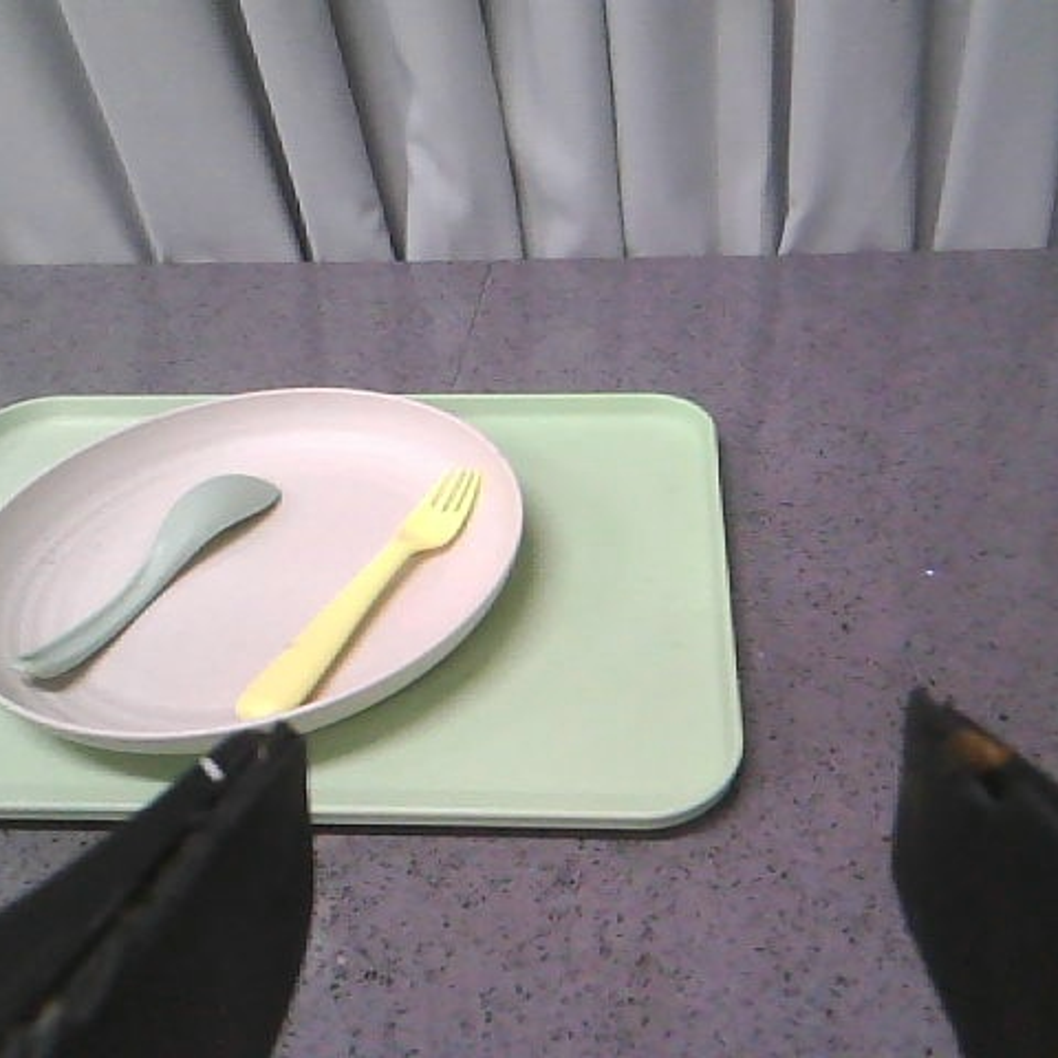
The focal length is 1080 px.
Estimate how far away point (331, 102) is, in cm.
68.9
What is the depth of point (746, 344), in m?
0.615
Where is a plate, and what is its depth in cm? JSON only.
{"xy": [353, 457], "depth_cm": 51.7}
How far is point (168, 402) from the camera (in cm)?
57.2
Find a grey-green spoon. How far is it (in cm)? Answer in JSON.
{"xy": [221, 501], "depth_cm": 47.8}
